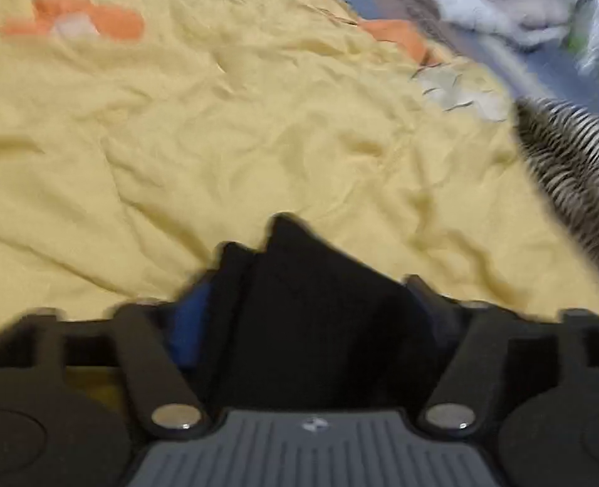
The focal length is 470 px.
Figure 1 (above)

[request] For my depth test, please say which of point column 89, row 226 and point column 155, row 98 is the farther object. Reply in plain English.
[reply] Point column 155, row 98 is further away.
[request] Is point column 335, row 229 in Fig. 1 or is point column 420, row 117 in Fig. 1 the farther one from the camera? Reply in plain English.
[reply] That would be point column 420, row 117 in Fig. 1.
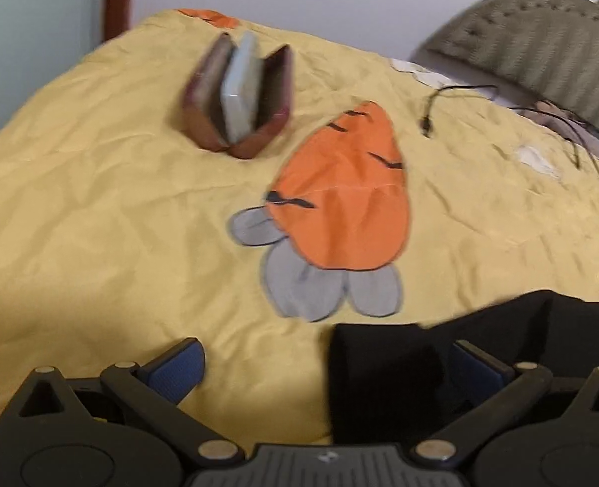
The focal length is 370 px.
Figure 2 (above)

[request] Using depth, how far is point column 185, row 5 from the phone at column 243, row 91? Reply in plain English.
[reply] The distance is about 76 centimetres.
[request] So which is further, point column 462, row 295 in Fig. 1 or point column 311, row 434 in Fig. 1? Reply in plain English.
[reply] Point column 462, row 295 in Fig. 1 lies farther out.
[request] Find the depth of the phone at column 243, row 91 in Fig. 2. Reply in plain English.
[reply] Its depth is about 22 centimetres.
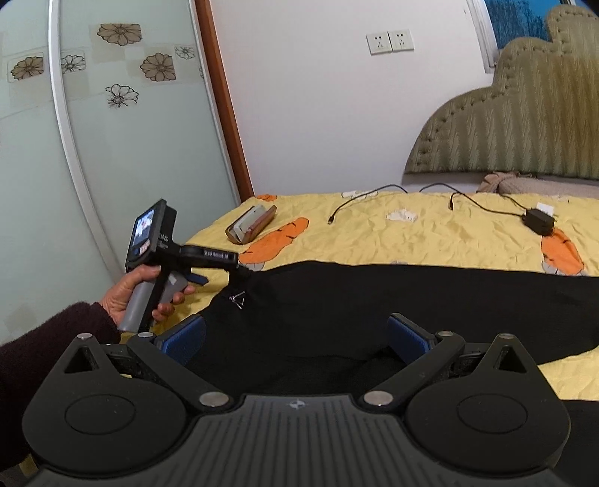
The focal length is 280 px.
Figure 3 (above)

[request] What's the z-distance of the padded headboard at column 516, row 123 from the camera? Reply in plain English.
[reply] 72 centimetres from the camera.
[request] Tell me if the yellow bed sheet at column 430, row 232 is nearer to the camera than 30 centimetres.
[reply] no
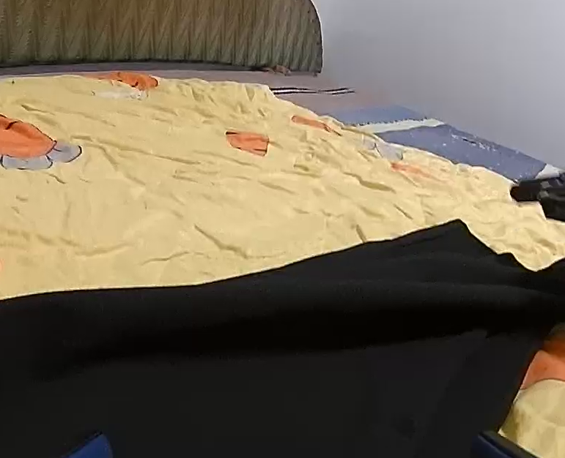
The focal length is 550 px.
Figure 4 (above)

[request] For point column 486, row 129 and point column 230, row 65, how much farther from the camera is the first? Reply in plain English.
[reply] by 29 centimetres
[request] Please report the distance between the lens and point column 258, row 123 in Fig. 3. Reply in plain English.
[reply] 119 centimetres or so.
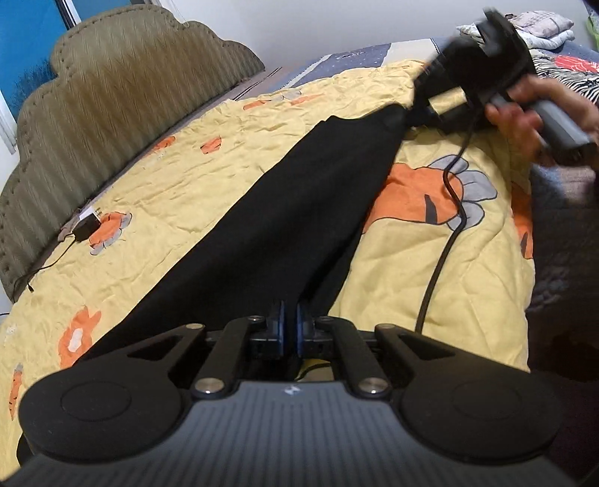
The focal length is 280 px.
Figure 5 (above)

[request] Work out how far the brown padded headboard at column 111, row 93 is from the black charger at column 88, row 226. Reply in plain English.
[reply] Straight line: 90 centimetres.
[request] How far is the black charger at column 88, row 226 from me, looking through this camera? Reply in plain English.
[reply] I'd estimate 45 centimetres.
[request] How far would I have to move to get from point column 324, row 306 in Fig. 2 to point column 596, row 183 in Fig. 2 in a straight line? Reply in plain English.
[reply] 49 centimetres or so.
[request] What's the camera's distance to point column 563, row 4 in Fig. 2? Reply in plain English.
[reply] 58 centimetres, roughly.
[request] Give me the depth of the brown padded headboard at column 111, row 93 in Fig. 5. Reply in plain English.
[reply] I'd estimate 95 centimetres.
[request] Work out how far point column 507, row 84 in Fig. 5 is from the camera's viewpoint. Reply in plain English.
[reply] Somewhere near 17 centimetres.
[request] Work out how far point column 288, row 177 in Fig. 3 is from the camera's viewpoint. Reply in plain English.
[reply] That's 127 centimetres.
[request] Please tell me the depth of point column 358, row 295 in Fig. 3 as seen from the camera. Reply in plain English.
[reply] About 37 centimetres from the camera.
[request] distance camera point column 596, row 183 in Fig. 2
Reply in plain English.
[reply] Its depth is about 40 centimetres.
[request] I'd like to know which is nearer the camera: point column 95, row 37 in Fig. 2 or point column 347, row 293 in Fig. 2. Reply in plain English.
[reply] Point column 347, row 293 in Fig. 2 is nearer the lens.
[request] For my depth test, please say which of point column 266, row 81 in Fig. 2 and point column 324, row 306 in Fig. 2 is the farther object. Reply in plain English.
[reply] Point column 266, row 81 in Fig. 2 is farther.
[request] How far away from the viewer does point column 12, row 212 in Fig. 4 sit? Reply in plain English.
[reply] Its depth is about 31 centimetres.
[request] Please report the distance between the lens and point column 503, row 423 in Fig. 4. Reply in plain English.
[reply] It's 22 centimetres away.
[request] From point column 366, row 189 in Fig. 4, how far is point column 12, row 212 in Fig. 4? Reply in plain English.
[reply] roughly 32 centimetres
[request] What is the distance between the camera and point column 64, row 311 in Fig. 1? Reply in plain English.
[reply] Looks like 12 centimetres.
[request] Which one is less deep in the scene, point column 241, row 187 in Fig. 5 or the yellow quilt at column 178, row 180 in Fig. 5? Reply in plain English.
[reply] It looks like point column 241, row 187 in Fig. 5 is nearer.
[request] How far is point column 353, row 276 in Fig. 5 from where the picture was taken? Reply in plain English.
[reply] Roughly 16 centimetres.
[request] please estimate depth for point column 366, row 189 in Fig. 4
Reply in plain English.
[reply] The camera is 52 centimetres from point column 366, row 189 in Fig. 4.
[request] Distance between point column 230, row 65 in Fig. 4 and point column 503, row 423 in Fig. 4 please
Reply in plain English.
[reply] Looks like 175 centimetres.
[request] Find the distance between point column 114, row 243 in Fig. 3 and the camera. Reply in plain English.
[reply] Somewhere near 75 centimetres.
